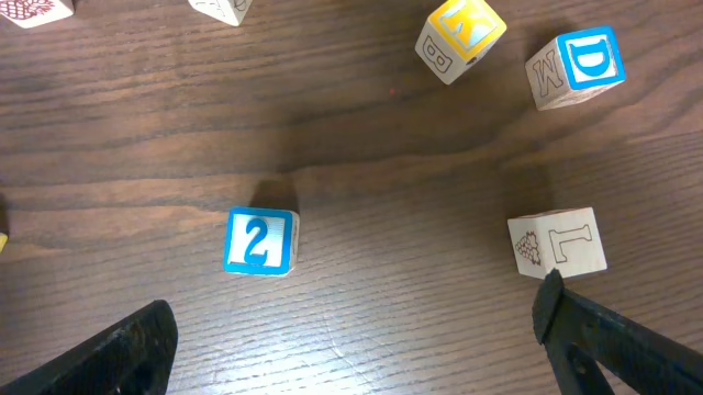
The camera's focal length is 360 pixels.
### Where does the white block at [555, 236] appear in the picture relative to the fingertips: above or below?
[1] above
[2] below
[1] above

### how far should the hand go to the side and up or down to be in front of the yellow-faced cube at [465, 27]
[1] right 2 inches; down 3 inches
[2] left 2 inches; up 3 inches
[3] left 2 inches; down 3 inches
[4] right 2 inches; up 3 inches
[4] right 2 inches; up 3 inches

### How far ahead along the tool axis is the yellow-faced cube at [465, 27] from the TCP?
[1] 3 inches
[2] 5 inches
[2] 5 inches

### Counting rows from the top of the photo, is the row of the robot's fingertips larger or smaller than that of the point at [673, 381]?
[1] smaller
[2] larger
[1] smaller

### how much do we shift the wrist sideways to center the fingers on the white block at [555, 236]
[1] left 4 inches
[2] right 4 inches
[2] right 4 inches

